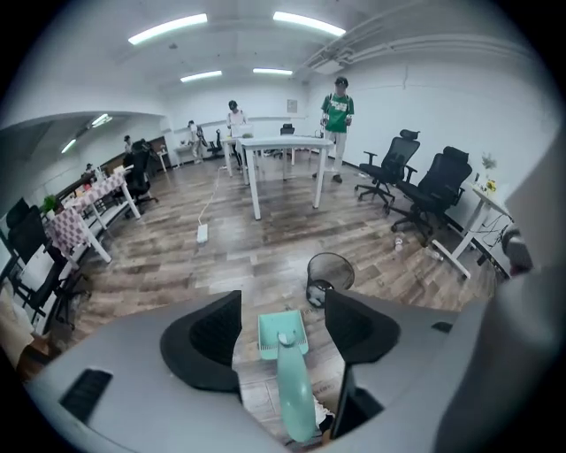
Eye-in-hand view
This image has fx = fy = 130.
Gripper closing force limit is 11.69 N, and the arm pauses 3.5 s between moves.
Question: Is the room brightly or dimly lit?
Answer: Brightly lit

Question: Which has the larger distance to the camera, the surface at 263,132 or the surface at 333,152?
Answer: the surface at 263,132

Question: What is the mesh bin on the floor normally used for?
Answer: It is normally used for holding rubbish.

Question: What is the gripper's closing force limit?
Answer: The gripper's closing force limit is 11.69 N.

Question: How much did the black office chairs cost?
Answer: The photo can't show what the chairs cost, so I can't tell.

